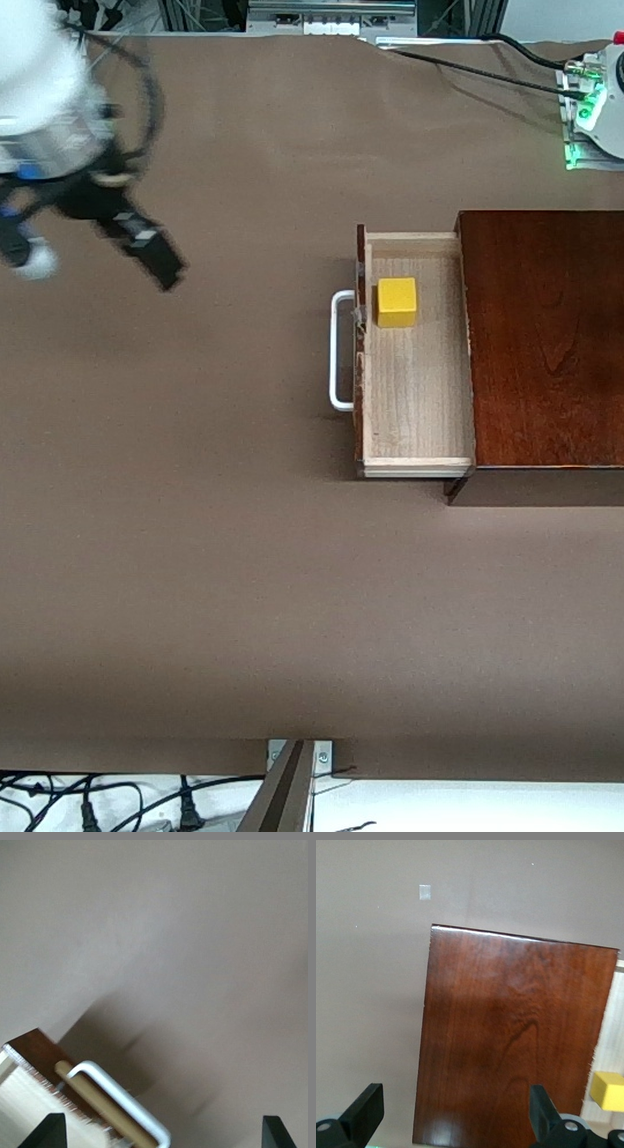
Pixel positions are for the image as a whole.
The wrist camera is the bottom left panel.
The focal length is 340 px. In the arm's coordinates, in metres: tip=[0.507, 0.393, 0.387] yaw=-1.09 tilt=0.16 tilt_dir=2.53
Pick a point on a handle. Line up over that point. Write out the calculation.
Handle: pixel (123, 1096)
Going straight down, the gripper lands at: (215, 993)
Gap right in the picture ≈ -0.111 m
Gap up in the picture ≈ -0.113 m
Picture right, in the arm's axes = (cos(yaw), sin(yaw)) = (cos(-1.09), sin(-1.09)) = (0.462, -0.887)
Picture up, in the arm's axes = (-sin(yaw), cos(yaw)) = (0.887, 0.462)
Move = gap right · picture right + gap up · picture up = -0.111 · (0.462, -0.887) + (-0.113) · (0.887, 0.462) = (-0.152, 0.046) m
Goal = tip + move = (0.507, 0.393) + (-0.152, 0.046) = (0.355, 0.439) m
Distance to move = √((-0.152)² + 0.046²) = 0.159 m
Lined up before the move (within 0.02 m)? 0.159 ≥ 0.02, so no
